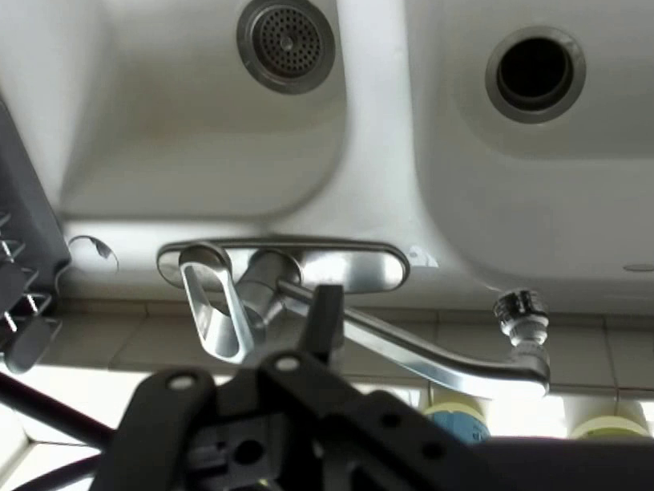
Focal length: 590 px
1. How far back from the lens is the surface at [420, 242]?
518 millimetres
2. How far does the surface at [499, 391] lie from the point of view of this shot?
342 millimetres
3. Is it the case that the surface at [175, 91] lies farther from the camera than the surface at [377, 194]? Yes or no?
Yes
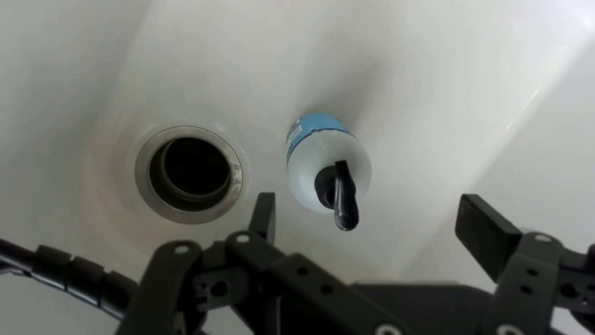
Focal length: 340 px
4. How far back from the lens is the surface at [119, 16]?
307 millimetres
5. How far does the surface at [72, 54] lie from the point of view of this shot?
314 millimetres
